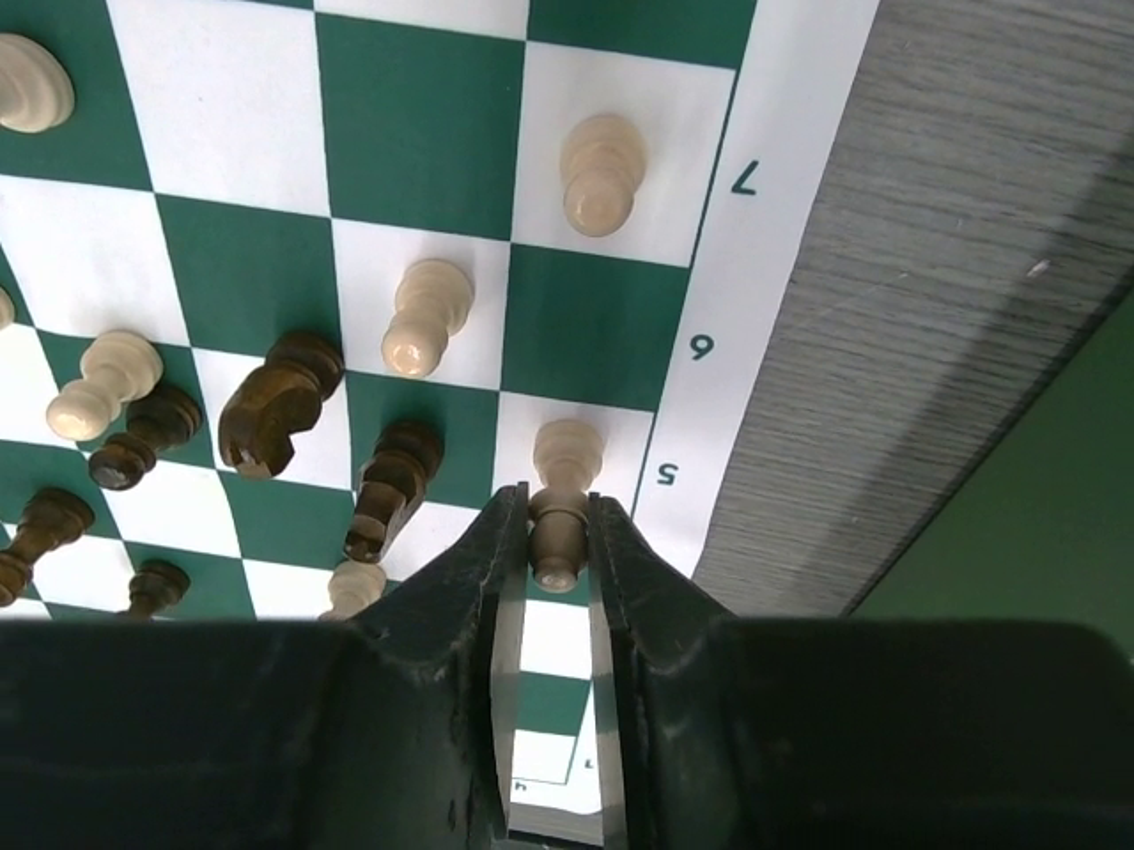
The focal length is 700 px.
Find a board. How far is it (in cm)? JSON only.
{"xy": [250, 172], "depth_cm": 13.6}
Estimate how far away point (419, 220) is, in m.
0.139
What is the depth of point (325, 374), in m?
0.154
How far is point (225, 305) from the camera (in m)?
0.154
